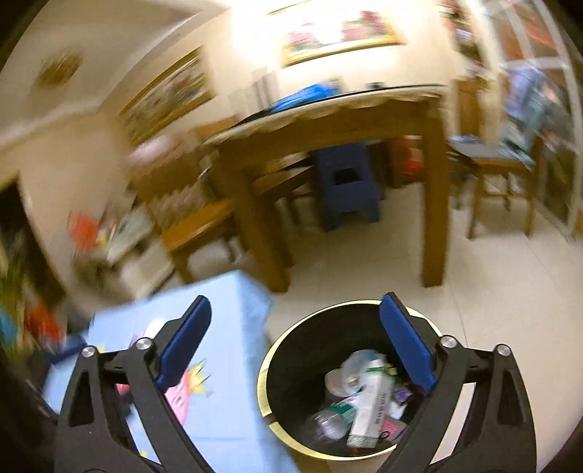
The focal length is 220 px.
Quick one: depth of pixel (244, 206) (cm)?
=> ~84.2 cm
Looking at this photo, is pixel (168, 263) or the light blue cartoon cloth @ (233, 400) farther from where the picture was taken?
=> pixel (168, 263)
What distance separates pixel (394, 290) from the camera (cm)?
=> ~86.3 cm
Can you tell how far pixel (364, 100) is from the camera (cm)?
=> ~52.7 cm
